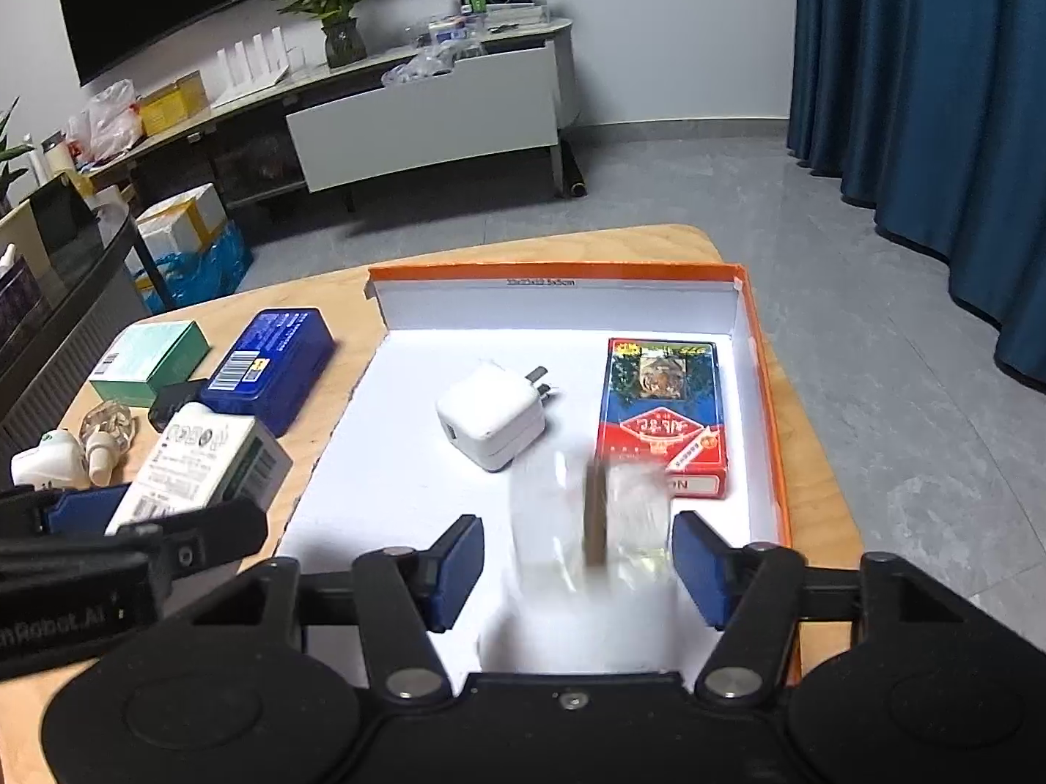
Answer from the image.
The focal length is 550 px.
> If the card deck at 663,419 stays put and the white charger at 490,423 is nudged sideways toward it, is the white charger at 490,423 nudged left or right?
Right.
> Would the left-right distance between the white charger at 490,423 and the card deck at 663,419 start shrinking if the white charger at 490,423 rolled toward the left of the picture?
No.
